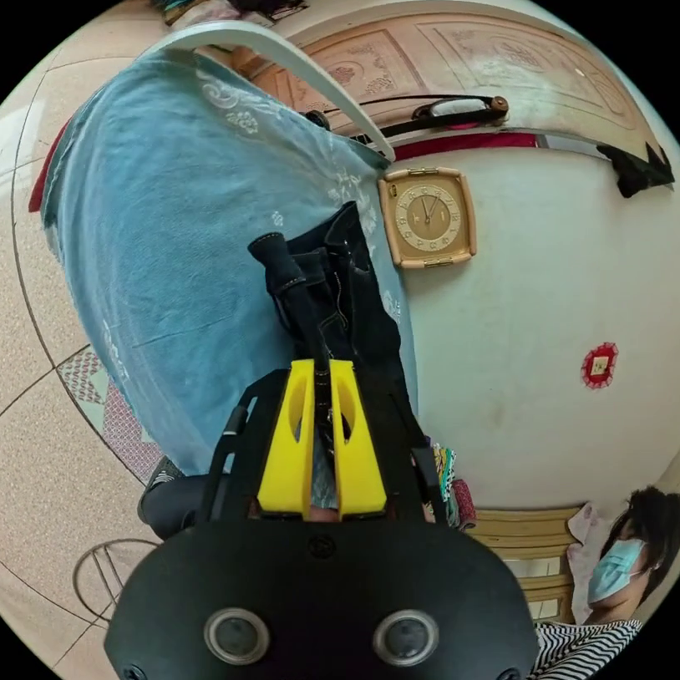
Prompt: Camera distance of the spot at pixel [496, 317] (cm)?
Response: Estimated at 126.2 cm.

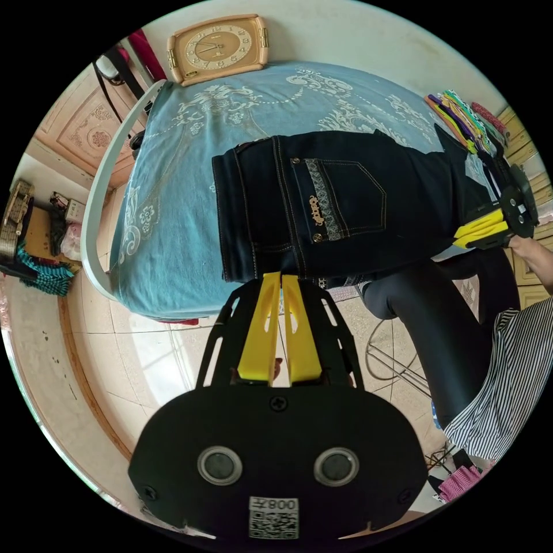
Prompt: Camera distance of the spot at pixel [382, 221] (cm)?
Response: Estimated at 27.5 cm.

